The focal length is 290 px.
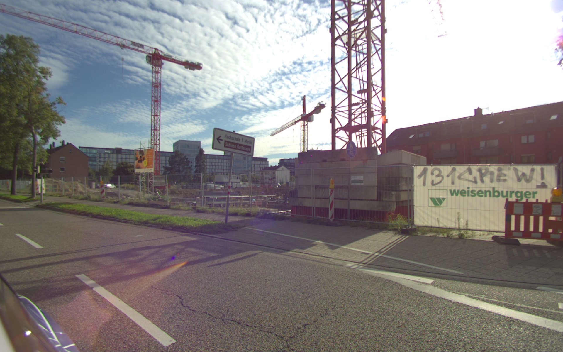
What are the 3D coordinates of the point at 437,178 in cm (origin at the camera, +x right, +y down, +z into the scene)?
(461, 10, 842)

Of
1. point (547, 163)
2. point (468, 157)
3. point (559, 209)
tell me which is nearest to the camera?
point (559, 209)

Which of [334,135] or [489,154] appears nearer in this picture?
[334,135]

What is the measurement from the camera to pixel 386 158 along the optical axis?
1250cm

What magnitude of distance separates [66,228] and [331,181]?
33.3 ft

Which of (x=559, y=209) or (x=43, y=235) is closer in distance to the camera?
(x=559, y=209)

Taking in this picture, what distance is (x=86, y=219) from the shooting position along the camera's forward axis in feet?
44.9

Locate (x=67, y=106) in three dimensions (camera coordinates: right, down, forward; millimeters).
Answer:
(-19226, -6095, 26811)

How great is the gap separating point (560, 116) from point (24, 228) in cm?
5812

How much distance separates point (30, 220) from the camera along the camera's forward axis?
43.0 ft

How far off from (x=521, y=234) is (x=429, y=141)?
170 feet

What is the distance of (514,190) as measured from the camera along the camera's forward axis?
7655 mm

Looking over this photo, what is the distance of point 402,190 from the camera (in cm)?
1146

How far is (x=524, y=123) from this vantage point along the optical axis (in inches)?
1712

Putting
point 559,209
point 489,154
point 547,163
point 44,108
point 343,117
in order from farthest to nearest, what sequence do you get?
point 489,154 > point 547,163 > point 44,108 > point 343,117 > point 559,209

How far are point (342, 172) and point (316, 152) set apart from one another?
5.14ft

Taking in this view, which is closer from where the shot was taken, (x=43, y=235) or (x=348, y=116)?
(x=43, y=235)

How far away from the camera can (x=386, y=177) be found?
12503mm

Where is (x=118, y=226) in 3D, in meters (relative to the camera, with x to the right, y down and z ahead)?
(-6.01, 1.88, 11.05)

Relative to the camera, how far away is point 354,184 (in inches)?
389

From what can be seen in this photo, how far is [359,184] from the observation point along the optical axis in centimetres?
976

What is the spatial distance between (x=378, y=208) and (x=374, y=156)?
6.47 ft

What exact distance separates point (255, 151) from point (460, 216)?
6668 millimetres
